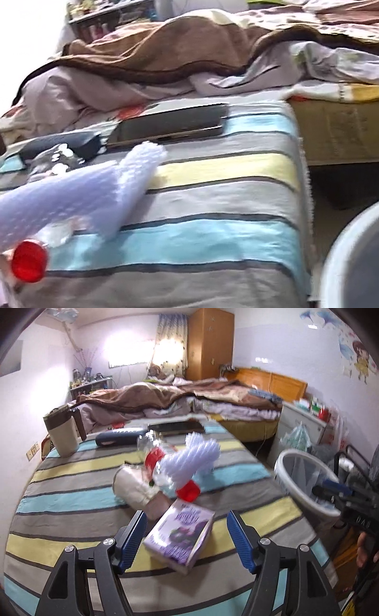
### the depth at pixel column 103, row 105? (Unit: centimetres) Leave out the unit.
96.8

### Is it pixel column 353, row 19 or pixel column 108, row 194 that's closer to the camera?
pixel column 108, row 194

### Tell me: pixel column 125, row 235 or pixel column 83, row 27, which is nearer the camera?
pixel column 125, row 235

